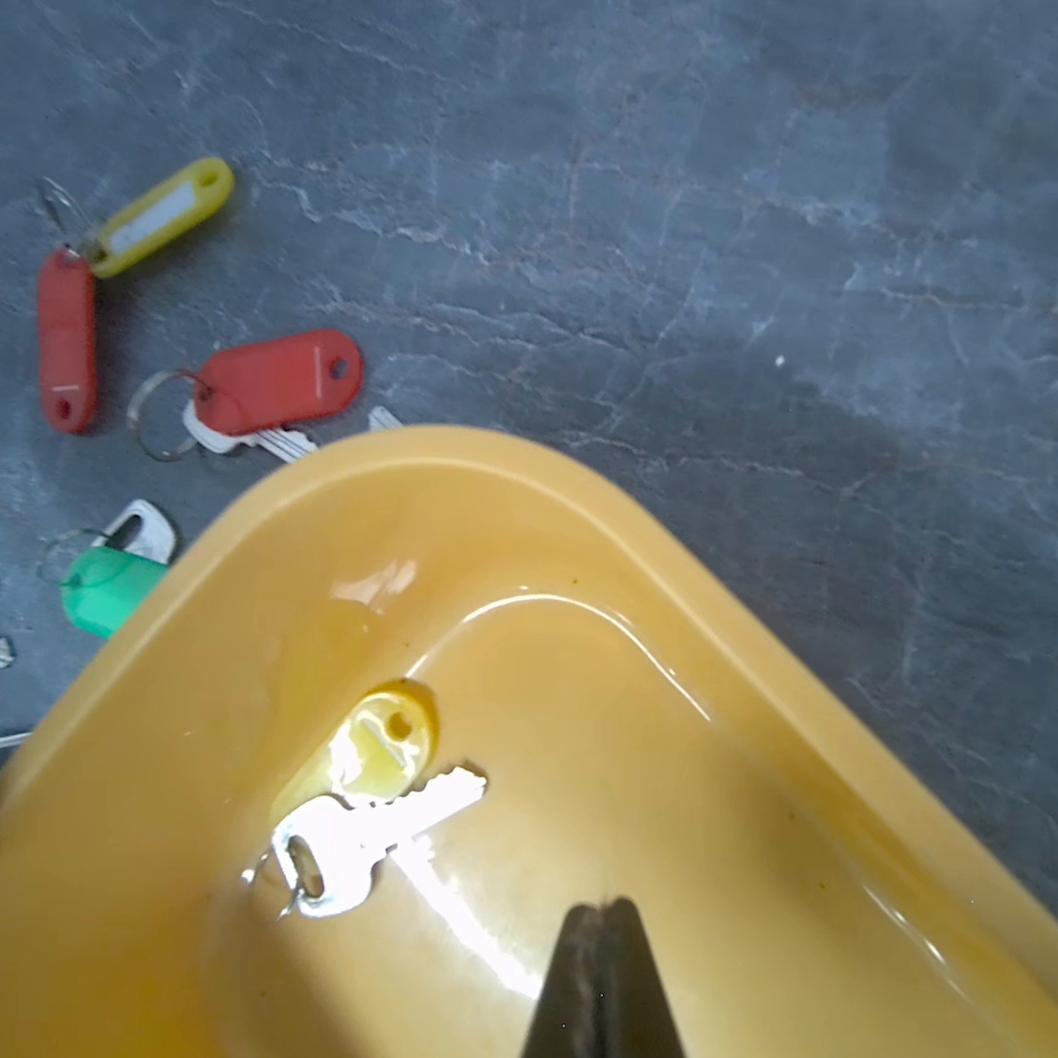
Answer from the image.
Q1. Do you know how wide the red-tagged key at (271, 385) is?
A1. 22 mm.

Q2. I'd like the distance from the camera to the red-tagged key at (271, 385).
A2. 169 mm.

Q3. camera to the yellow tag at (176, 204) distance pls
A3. 178 mm.

